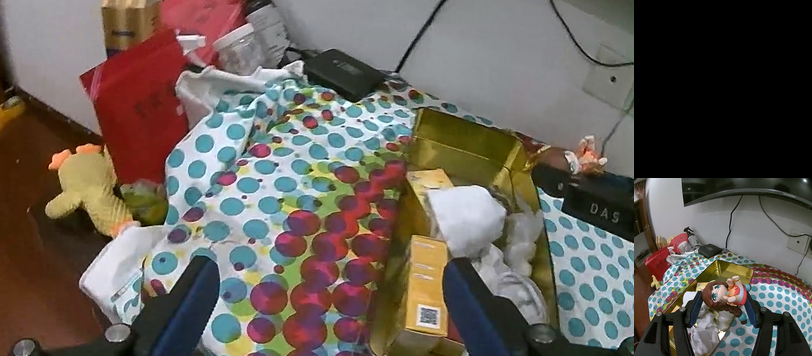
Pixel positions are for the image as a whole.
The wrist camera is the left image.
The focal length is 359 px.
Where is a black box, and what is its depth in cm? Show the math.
Pixel: (342, 74)
Edges: (309, 57), (375, 91)
Size in pixels = √((375 − 309)² + (91 − 57)²) = 74 px
Real size ≈ 12.0 cm
Depth = focal length × real size ÷ size in pixels = 359 × 12.0 ÷ 74 = 58.2 cm
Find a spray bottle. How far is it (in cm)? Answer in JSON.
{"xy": [260, 15], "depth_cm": 55.3}
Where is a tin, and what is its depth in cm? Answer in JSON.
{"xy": [464, 144], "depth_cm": 45.9}
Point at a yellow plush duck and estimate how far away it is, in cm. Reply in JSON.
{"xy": [85, 196], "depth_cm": 43.1}
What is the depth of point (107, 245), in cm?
40.6
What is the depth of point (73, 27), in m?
0.898
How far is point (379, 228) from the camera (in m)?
0.351
